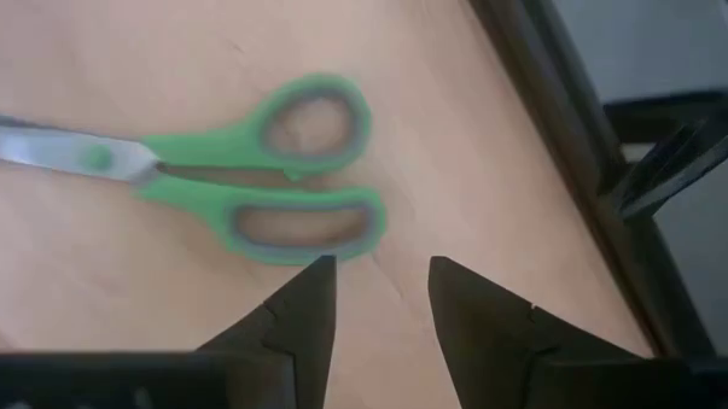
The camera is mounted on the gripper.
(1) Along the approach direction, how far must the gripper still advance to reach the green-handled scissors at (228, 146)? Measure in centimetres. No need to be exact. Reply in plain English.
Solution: The green-handled scissors at (228, 146): 6 centimeters.
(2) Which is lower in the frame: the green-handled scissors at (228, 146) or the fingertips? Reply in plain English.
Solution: In the frame, the fingertips appear lower than the green-handled scissors at (228, 146).
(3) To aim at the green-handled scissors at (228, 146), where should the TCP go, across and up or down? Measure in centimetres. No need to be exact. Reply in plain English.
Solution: Translate 6 centimeters left and 3 centimeters up.
